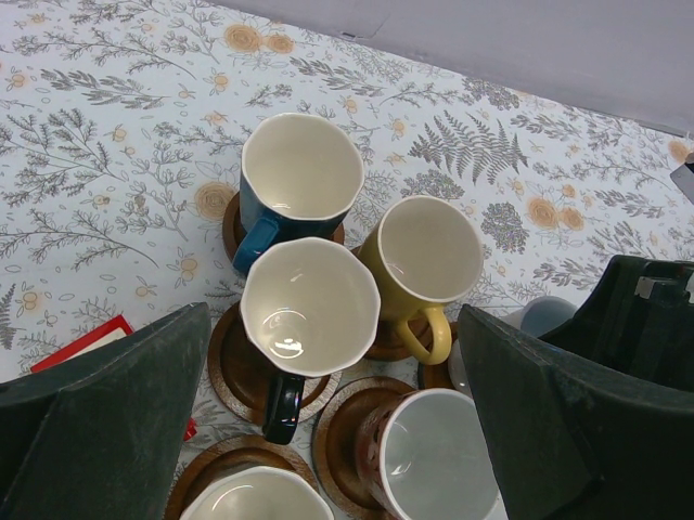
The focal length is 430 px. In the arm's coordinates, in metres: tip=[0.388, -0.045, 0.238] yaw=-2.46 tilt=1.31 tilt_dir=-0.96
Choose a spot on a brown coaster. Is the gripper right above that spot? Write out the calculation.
Brown coaster: pixel (242, 373)
Spot straight below the gripper: (286, 365)
Offset right in the picture ≈ -0.017 m
Offset up in the picture ≈ 0.012 m
Picture right, in the arm's axes = (cos(yaw), sin(yaw)) = (cos(-2.46), sin(-2.46)) = (-0.777, -0.630)
Picture up, in the arm's axes = (-sin(yaw), cos(yaw)) = (0.630, -0.777)
Move = offset right × picture right + offset up × picture up = -0.017 × (-0.777, -0.630) + 0.012 × (0.630, -0.777) = (0.021, 0.001) m
New position = tip + move = (0.388, -0.045) + (0.021, 0.001) = (0.409, -0.044) m
Length of the move = √(0.021² + 0.001²) = 0.021 m
Lined up (within 0.02 m)? 0.021 ≥ 0.02, so no
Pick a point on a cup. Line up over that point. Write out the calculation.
Cup: pixel (301, 167)
Spot straight below the gripper: (286, 365)
Offset right in the picture ≈ 0.005 m
Offset up in the picture ≈ 0.148 m
Picture right, in the arm's axes = (cos(yaw), sin(yaw)) = (cos(-2.46), sin(-2.46)) = (-0.777, -0.630)
Picture up, in the arm's axes = (-sin(yaw), cos(yaw)) = (0.630, -0.777)
Move = offset right × picture right + offset up × picture up = 0.005 × (-0.777, -0.630) + 0.148 × (0.630, -0.777) = (0.089, -0.118) m
New position = tip + move = (0.388, -0.045) + (0.089, -0.118) = (0.477, -0.163) m
Length of the move = √(0.089² + (-0.118)²) = 0.148 m
Lined up to begin with (within 0.02 m)? 0.148 ≥ 0.02, so no
